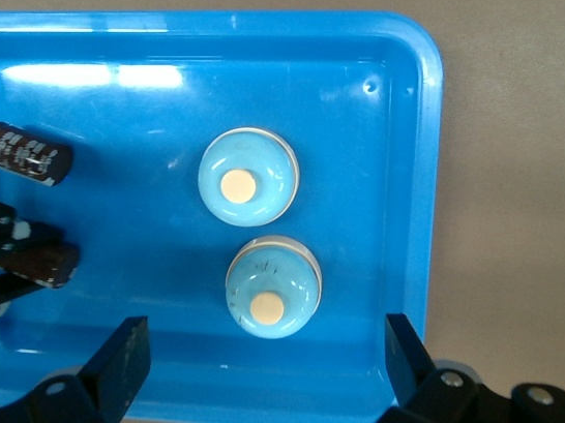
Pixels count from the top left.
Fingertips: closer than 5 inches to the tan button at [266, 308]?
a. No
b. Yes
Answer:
b. Yes
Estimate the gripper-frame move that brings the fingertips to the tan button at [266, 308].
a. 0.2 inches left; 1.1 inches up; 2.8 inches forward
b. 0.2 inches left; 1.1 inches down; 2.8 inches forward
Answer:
b. 0.2 inches left; 1.1 inches down; 2.8 inches forward
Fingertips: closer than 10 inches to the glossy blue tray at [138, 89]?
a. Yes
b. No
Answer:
a. Yes
